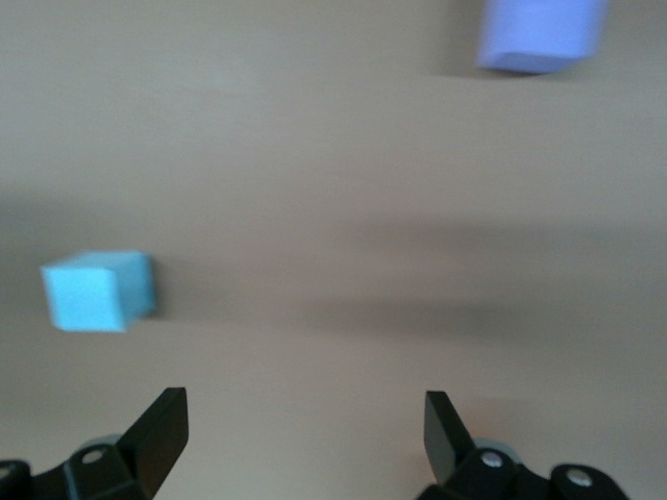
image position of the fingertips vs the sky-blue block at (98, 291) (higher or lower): Lower
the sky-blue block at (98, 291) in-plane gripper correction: Left: 19.4 centimetres and up: 0.4 centimetres
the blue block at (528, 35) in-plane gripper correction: Right: 15.0 centimetres and up: 19.9 centimetres
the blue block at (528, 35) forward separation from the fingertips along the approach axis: 14.5 centimetres
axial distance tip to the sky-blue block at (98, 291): 18.8 centimetres
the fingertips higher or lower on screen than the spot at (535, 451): Higher
